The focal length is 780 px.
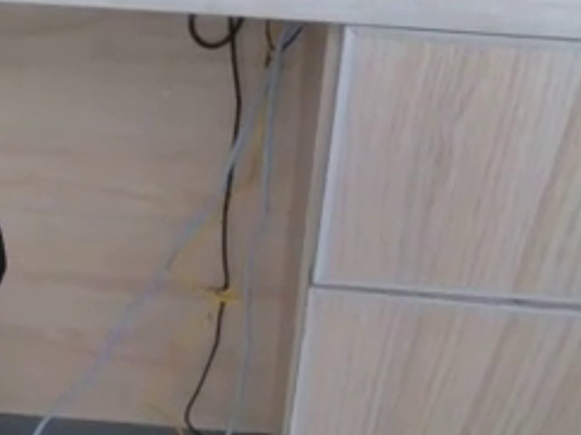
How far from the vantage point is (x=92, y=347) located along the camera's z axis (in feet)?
3.875

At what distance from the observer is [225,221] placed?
100.4 centimetres

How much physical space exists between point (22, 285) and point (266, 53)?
1.680ft

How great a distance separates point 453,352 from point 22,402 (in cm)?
103.7

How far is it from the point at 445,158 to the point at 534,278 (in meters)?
0.084

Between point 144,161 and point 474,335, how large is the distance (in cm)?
63.2

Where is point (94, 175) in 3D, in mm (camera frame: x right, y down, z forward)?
(-246, -50, 984)

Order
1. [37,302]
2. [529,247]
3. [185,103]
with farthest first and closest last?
[37,302], [185,103], [529,247]

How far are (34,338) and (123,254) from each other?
24.1 cm

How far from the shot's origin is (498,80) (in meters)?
0.324

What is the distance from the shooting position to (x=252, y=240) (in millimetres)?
1019

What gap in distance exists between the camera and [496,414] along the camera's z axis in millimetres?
448

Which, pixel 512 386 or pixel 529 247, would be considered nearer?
pixel 529 247

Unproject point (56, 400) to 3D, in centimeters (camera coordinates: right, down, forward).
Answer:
(-38.6, 30.3, 126.7)

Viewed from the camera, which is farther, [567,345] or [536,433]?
[536,433]

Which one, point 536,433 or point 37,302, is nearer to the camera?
point 536,433

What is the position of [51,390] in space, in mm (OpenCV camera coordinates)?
(-389, 283, 1250)

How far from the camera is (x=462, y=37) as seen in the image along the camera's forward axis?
313 mm

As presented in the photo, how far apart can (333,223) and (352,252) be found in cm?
1.9

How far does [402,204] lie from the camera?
0.364m

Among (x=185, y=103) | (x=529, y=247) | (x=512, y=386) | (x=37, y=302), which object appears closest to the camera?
(x=529, y=247)

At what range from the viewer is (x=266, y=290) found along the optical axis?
106.6cm

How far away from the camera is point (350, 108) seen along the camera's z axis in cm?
33.4
